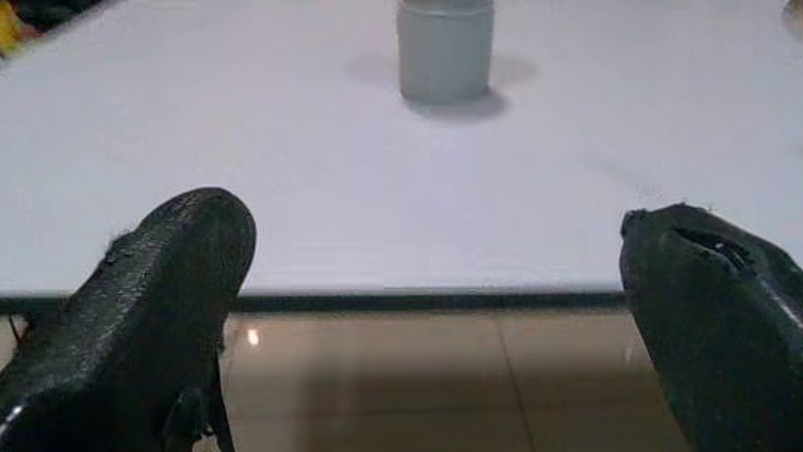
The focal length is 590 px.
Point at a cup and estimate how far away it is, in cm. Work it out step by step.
Position in the image: (445, 45)
Endpoints: (398, 43), (492, 43)
Apparent size = 492 − 398 = 94 px
Real size ≈ 7.3 cm
Distance = focal length × real size / apparent size = 590 × 7.3 / 94 = 45.8 cm
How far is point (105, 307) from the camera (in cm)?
6.5
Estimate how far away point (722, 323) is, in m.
0.07
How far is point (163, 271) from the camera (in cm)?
7.1
